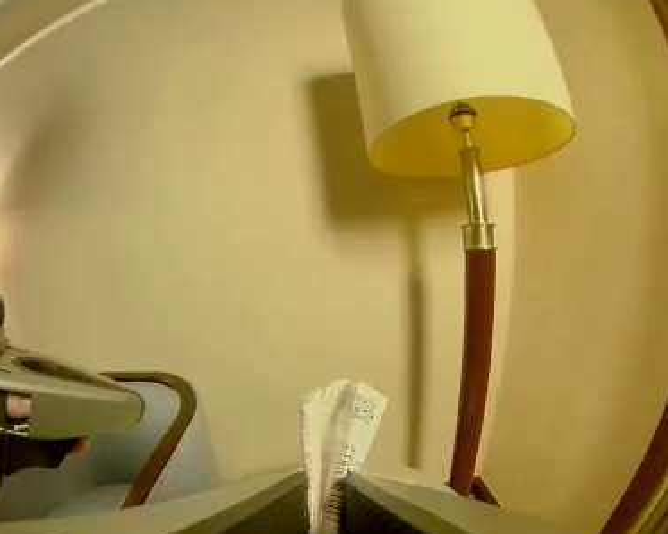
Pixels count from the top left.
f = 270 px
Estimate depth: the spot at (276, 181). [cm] ~75.9 cm
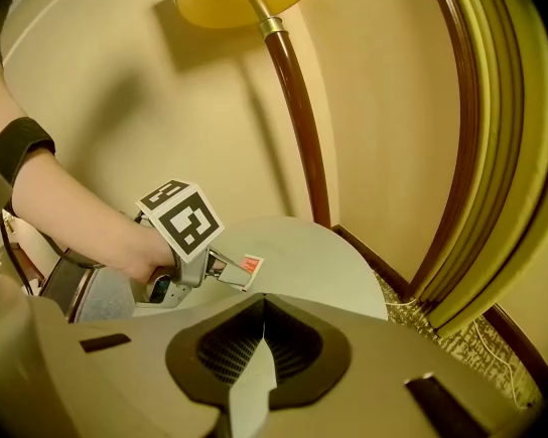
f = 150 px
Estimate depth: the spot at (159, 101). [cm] ~40.1 cm
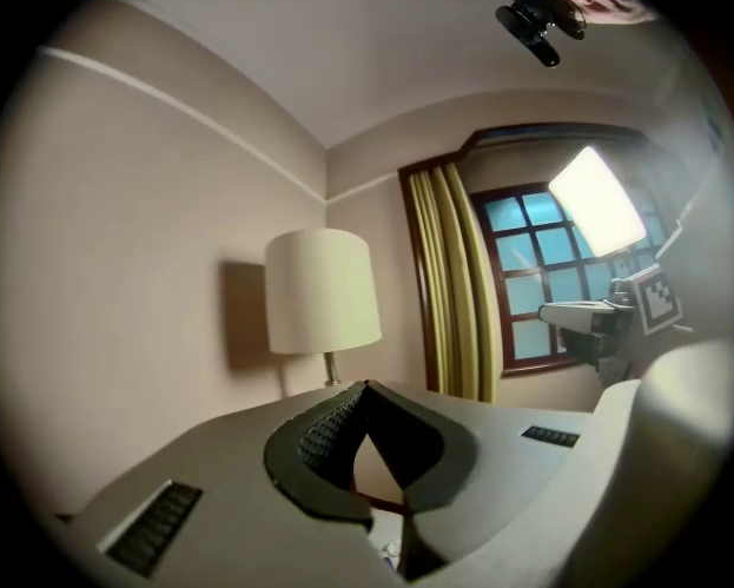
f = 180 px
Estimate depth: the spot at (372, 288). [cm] ~66.1 cm
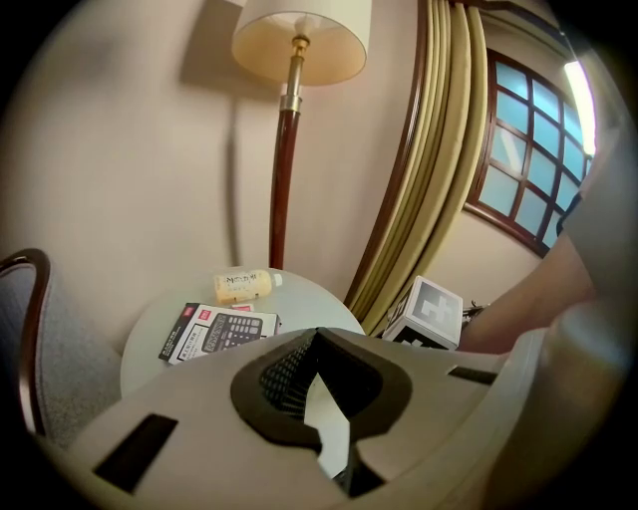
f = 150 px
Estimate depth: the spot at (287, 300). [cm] ~36.4 cm
